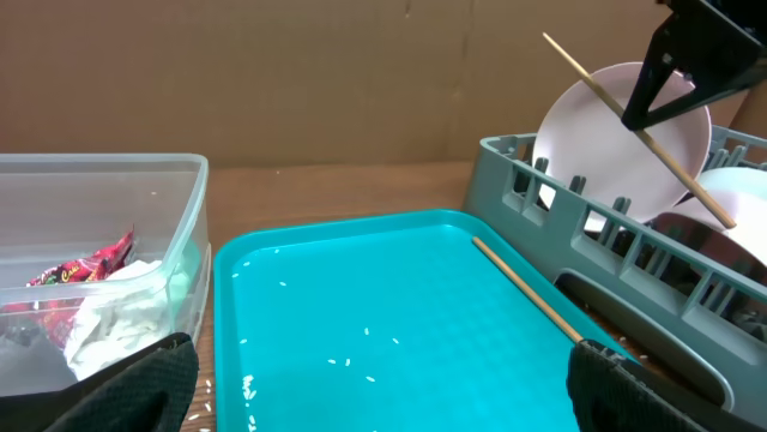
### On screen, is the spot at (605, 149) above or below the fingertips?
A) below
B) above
B

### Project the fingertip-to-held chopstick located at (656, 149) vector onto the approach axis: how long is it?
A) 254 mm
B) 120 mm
A

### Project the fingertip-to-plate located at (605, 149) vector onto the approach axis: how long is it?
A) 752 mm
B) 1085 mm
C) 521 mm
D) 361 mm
D

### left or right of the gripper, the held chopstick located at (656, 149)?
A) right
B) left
A

